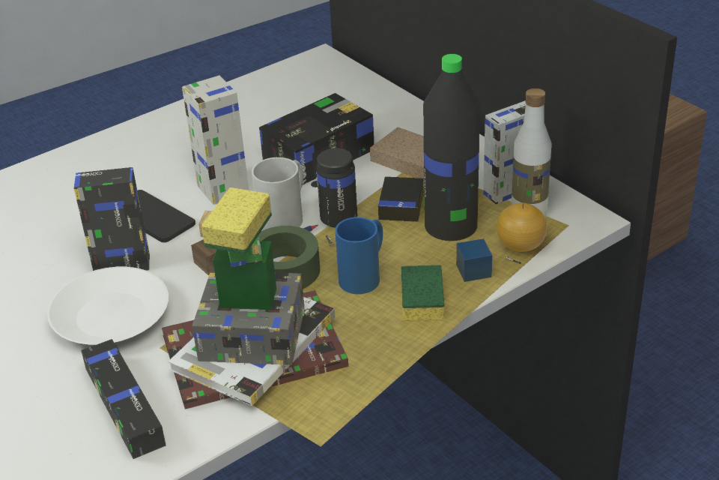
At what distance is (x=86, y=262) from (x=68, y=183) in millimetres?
247

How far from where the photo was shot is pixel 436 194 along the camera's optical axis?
6.037ft

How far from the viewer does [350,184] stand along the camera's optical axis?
188.1 centimetres

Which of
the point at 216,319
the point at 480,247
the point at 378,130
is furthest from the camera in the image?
the point at 378,130

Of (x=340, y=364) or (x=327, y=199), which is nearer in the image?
(x=340, y=364)

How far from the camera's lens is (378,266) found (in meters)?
1.786

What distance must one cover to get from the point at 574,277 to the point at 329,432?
29.44 inches

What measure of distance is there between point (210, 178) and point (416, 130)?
426 mm

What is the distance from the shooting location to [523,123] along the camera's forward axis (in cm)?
183.2

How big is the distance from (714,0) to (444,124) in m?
2.836

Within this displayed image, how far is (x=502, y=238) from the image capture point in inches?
72.01

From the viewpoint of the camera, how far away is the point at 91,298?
180.1cm

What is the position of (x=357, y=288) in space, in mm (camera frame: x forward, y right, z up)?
(1779, -3, -75)

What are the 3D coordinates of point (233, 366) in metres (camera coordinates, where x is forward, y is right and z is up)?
(1.619, -0.178, -0.178)

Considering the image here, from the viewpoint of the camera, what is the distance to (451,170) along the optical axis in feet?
5.912

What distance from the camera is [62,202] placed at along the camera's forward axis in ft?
6.647

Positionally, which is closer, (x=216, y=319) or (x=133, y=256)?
(x=216, y=319)
